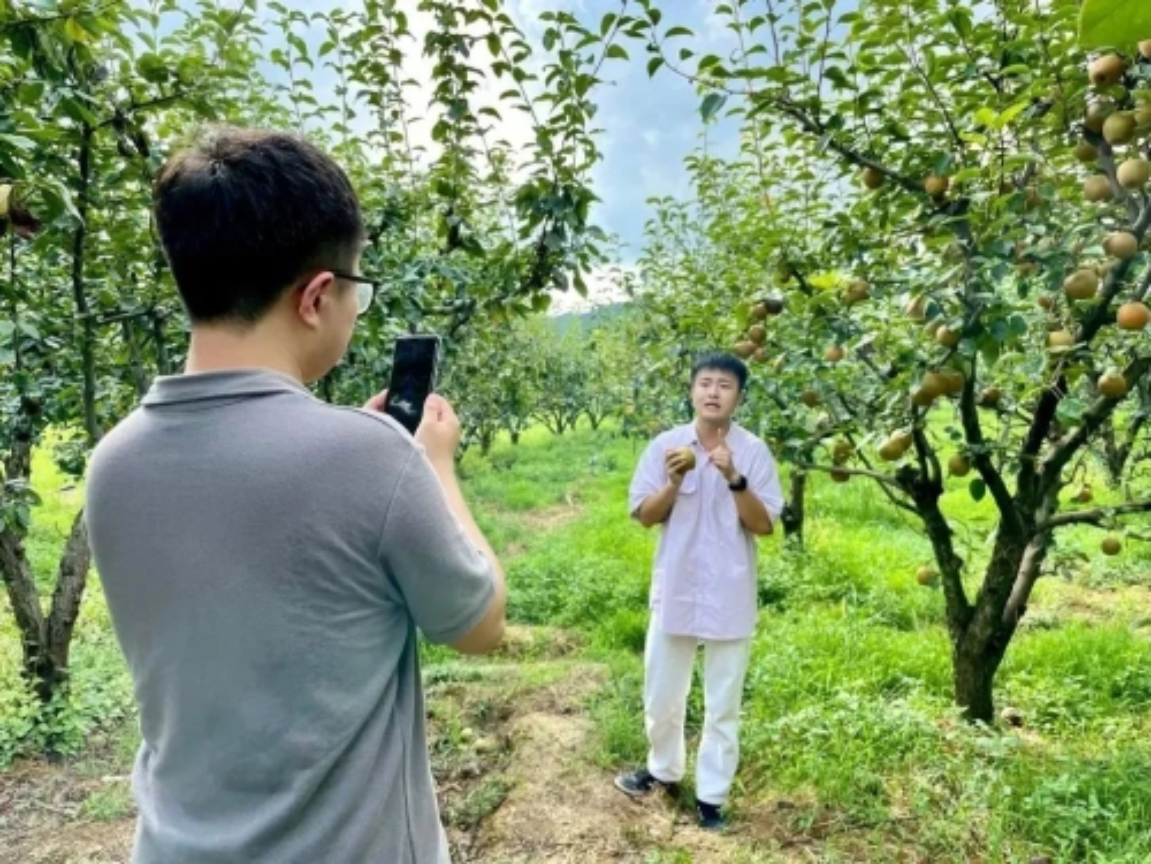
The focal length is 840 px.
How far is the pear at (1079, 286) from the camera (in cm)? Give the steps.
Endpoints: (1063, 284), (1098, 284)
Physical size ≈ 8.0 cm
Apparent size = 1098 - 1063 = 35 px
Depth = focal length · physical size / apparent size = 840 · 8.0 / 35 = 192.0 cm
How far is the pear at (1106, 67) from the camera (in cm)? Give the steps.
Endpoints: (1087, 68), (1125, 68)
Physical size ≈ 8.1 cm
Apparent size = 1125 - 1087 = 38 px
Depth = focal length · physical size / apparent size = 840 · 8.1 / 38 = 179.1 cm
